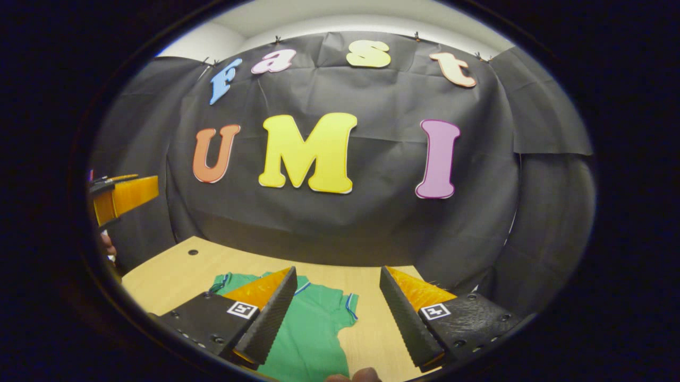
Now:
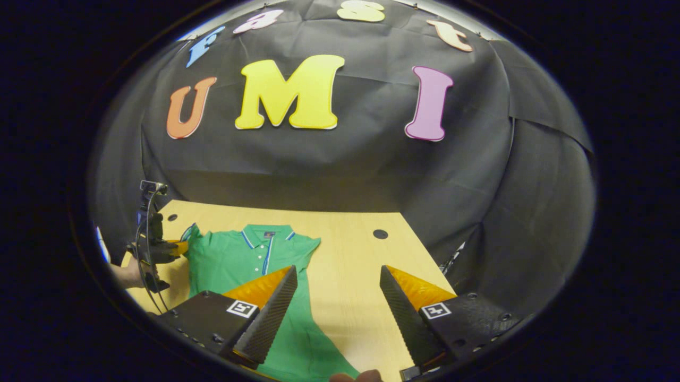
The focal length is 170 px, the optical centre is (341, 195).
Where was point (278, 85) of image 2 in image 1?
[297, 145]
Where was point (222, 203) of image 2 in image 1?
[243, 250]
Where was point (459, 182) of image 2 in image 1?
[470, 232]
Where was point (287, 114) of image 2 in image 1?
[307, 176]
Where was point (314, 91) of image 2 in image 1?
[330, 155]
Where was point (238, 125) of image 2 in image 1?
[261, 182]
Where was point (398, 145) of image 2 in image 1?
[410, 205]
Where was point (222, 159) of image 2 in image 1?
[246, 211]
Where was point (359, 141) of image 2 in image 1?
[373, 203]
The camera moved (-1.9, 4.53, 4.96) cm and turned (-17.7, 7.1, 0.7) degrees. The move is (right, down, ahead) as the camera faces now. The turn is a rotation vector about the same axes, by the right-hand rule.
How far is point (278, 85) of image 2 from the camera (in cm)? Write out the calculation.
Same point in image 1: (297, 145)
Lens distortion: too large to triangulate
Depth by eye ≈ 40.0 cm
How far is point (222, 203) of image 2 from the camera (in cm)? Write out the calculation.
Same point in image 1: (243, 250)
Lens distortion: too large to triangulate
Depth by eye ≈ 59.2 cm
